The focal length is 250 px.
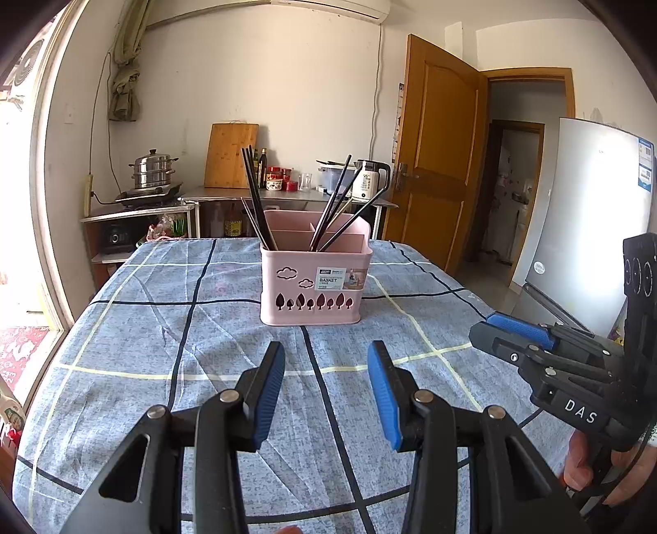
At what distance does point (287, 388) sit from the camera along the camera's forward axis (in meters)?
0.24

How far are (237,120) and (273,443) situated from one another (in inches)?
67.43

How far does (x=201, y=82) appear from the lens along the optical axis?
110.0 centimetres

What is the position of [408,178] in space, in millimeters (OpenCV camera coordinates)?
(530, -660, 1440)

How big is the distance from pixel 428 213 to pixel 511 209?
262.1cm

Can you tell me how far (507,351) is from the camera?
121 mm

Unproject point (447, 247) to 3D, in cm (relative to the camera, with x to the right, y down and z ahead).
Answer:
(95.6, -27.5, 180.0)

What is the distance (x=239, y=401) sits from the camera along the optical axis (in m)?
0.07

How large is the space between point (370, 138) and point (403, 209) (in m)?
0.59

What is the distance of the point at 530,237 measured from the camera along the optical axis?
206.6cm

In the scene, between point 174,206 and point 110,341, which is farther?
point 174,206

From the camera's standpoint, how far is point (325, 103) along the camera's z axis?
1399 mm

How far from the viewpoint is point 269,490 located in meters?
0.14

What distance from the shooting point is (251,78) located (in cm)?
118.9

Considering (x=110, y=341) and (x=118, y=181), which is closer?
(x=110, y=341)

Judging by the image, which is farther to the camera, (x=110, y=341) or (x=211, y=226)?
(x=211, y=226)

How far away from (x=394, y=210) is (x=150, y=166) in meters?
1.48
